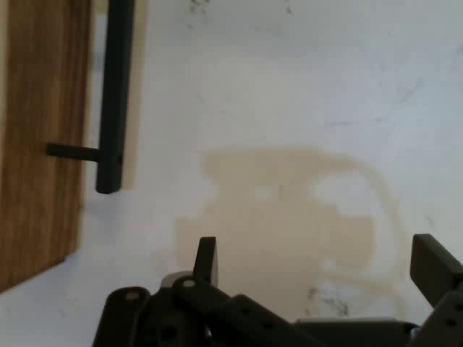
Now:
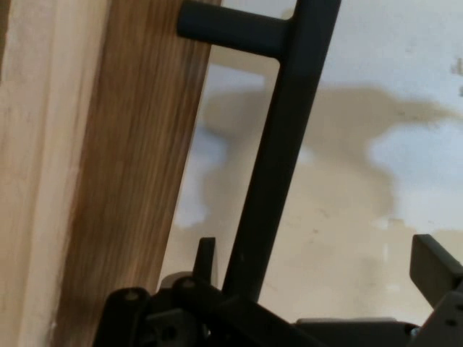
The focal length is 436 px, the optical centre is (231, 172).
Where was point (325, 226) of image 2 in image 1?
[225, 107]
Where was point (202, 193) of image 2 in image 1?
[148, 100]
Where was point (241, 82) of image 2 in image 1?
[162, 27]
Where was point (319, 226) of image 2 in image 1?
[221, 108]
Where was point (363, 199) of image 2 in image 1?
[244, 86]
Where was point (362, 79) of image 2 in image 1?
[231, 14]
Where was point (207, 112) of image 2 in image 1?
[144, 48]
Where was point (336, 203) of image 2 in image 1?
[229, 92]
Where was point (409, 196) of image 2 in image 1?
[269, 80]
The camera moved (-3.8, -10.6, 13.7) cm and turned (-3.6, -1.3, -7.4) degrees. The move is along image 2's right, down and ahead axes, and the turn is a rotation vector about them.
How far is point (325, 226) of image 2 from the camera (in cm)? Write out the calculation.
Same point in image 1: (225, 107)
Lens distortion: small
Corrected for the turn = (225, 107) rotated by (3.6, 1.3, 7.4) degrees = (245, 79)
Shift in y = 79 − 226 = -147 px
Pixels from centre = 79 − 172 = -93 px
Depth = (focal length × move down − pixels from centre × move ahead) / shift = (436 × (-10.6) − (-93) × 13.7) / (-147) = (-4621.6 − (-1274.1)) / (-147) = -3347.5 / (-147) = 22.8 cm
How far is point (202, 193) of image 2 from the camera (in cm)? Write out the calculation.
Same point in image 1: (148, 100)
Lens distortion: small
Corrected for the turn = (148, 100) rotated by (3.6, 1.3, 7.4) degrees = (169, 62)
Shift in y = 62 − 193 = -131 px
Pixels from centre = 62 − 172 = -110 px
Depth = (focal length × move down − pixels from centre × move ahead) / shift = (436 × (-10.6) − (-110) × 13.7) / (-131) = (-4621.6 − (-1507)) / (-131) = -3114.6 / (-131) = 23.8 cm
